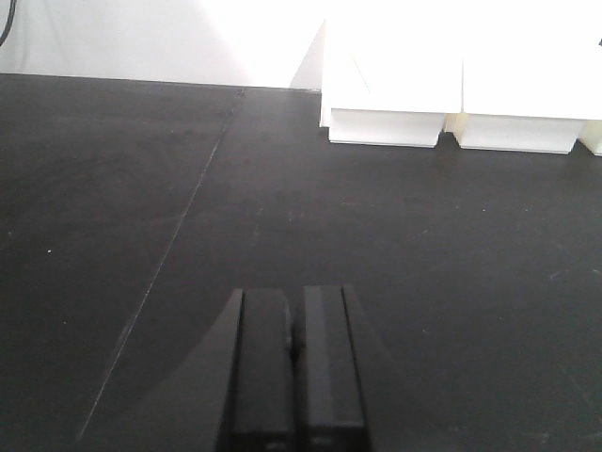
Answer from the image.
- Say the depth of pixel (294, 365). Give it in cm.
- 9.1 centimeters
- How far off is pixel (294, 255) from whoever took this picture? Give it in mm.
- 379 millimeters
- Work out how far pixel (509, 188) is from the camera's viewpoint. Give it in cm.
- 48.1 centimeters
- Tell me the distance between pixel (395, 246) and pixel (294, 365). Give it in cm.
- 31.5 centimeters
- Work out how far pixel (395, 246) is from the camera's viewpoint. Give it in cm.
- 39.4 centimeters
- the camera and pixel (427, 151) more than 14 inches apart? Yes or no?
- yes
